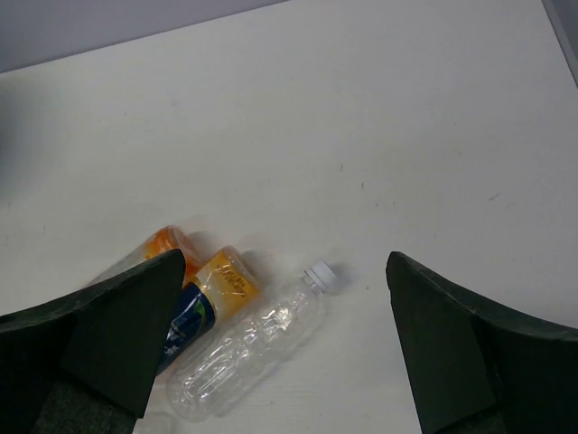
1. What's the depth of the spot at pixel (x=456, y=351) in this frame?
84 mm
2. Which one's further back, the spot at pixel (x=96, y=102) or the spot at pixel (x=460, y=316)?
the spot at pixel (x=96, y=102)
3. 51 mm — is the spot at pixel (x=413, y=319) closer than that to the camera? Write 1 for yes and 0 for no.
0
